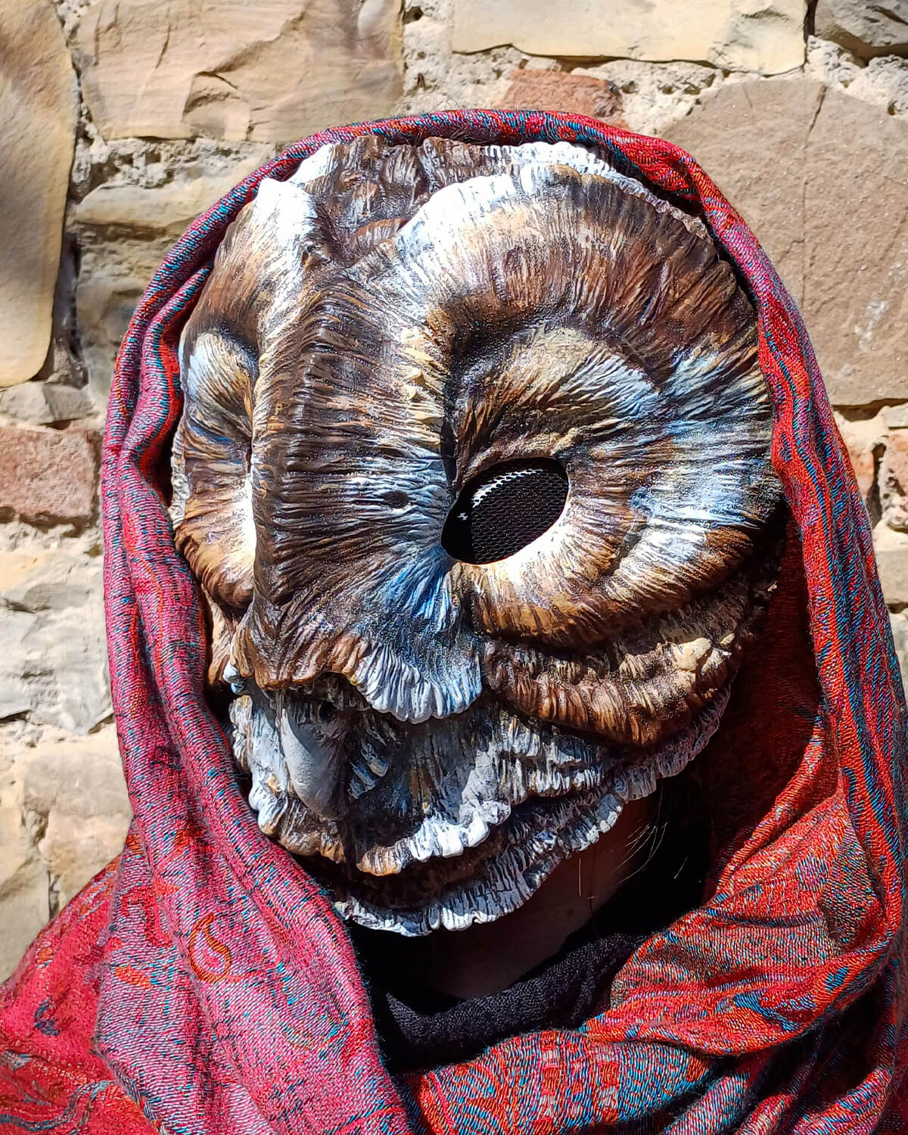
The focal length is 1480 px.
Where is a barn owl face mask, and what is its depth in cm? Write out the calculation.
Pixel: (467, 511)
Endpoints: (449, 925), (483, 147)
Span in the image = sqrt((483 - 449)**2 + (925 - 147)**2) = 779 px
True span ~ 27.4 cm
Distance from the camera = focal length * true span / span in the image = 1480 * 27.4 / 779 = 52.1 cm
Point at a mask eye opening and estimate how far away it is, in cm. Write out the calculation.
Pixel: (505, 510)
Endpoints: (445, 551), (564, 469)
Span in the image = sqrt((564 - 445)**2 + (551 - 469)**2) = 145 px
True span ~ 5.1 cm
Distance from the camera = focal length * true span / span in the image = 1480 * 5.1 / 145 = 52.1 cm
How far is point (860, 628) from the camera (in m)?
0.541
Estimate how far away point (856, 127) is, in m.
0.697
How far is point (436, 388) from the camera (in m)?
0.501
